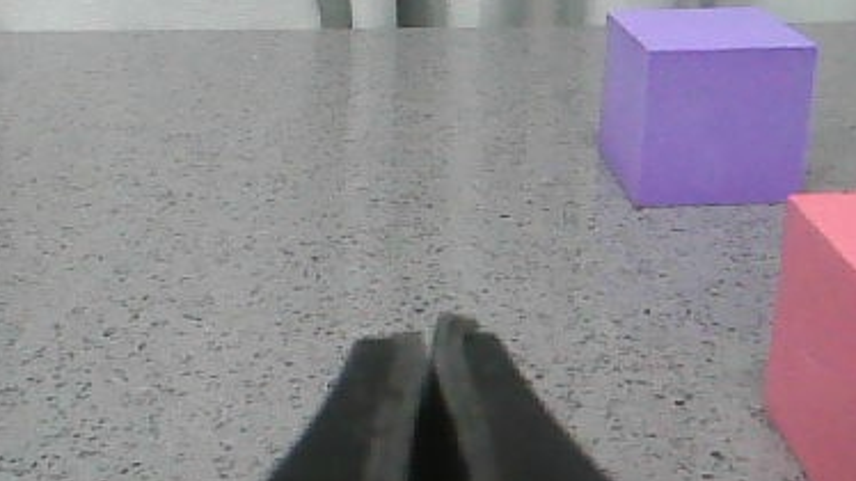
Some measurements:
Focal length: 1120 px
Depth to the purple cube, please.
That's 0.395 m.

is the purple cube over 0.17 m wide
Nope.

